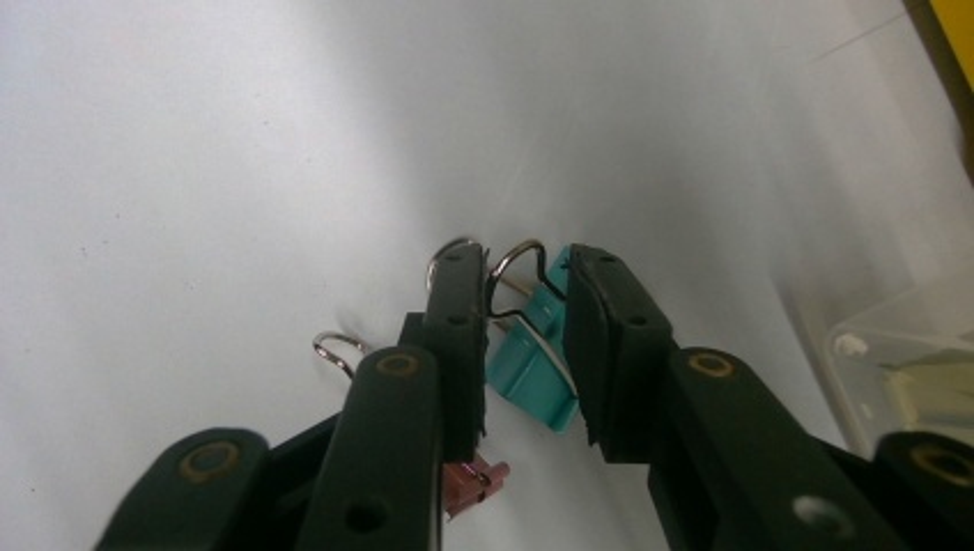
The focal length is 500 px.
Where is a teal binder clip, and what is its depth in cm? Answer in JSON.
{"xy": [529, 377], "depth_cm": 11.3}
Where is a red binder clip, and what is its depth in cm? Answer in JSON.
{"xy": [472, 478], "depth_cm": 10.9}
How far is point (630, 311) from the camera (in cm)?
7.8
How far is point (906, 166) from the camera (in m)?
0.140
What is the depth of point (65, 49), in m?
0.132
